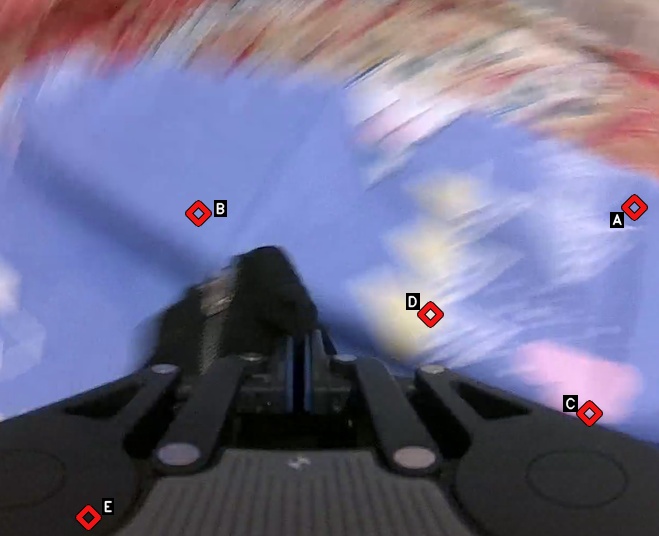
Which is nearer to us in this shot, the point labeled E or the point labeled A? That's the point labeled E.
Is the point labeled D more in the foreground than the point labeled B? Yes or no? Yes
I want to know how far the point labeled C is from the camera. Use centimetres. Maybe 22.4 centimetres.
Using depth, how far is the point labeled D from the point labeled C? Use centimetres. Best guess: 14.4 centimetres.
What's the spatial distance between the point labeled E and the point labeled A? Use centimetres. The distance is about 36.0 centimetres.
